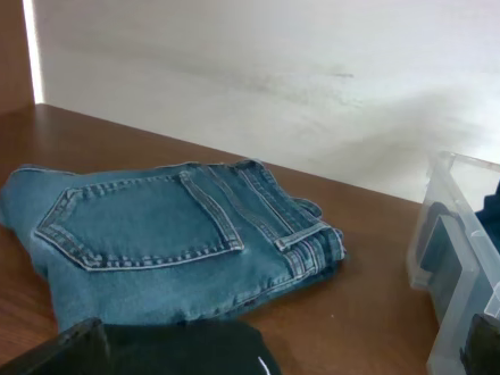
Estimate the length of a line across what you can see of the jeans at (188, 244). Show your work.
Physical size ≈ 26.5 cm
Edges: (25, 248), (340, 241)
Apparent size = √((340 − 25)² + (248 − 241)²) = 315 px
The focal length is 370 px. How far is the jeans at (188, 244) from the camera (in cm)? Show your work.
Distance from the camera = focal length × physical size / apparent size = 370 × 26.5 / 315 = 31.1 cm
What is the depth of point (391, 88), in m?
0.56
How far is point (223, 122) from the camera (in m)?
0.63
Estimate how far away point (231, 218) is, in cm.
36.1
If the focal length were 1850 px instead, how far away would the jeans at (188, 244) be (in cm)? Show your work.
Distance from the camera = focal length × physical size / apparent size = 1850 × 26.5 / 315 = 155.6 cm
